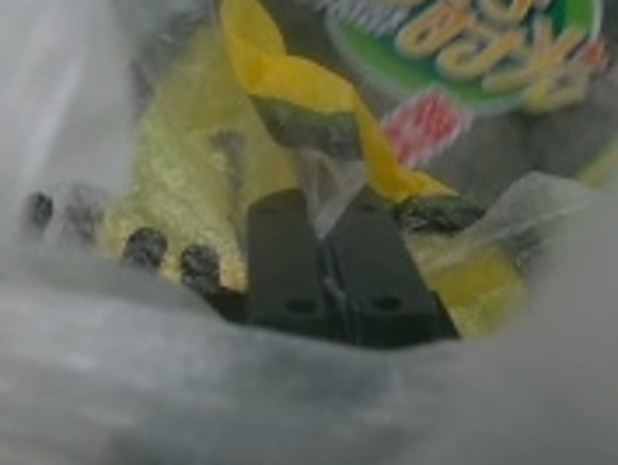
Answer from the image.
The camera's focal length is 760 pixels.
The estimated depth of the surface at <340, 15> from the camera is 17.0 cm.
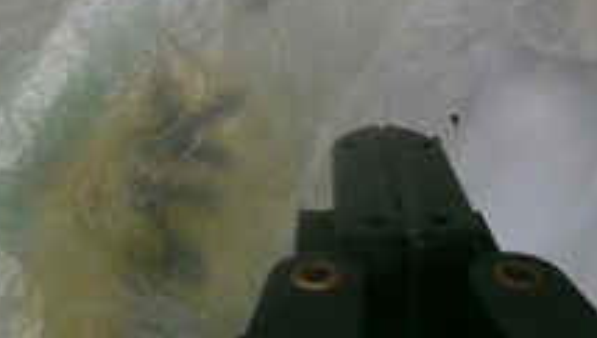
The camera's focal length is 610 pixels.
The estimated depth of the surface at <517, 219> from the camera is 26.3 cm.
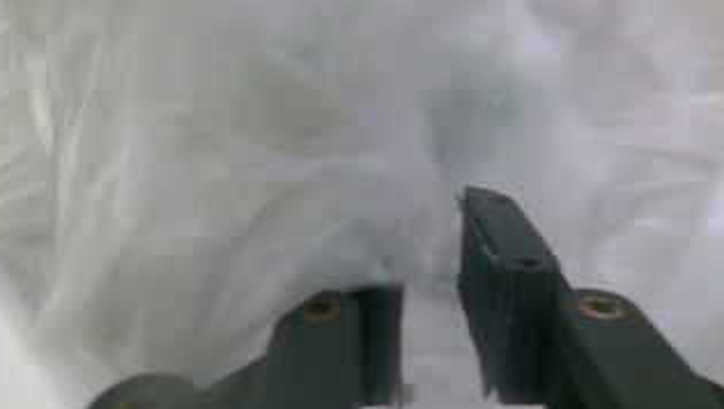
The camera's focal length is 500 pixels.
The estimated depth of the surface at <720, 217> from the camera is 20.3 cm.
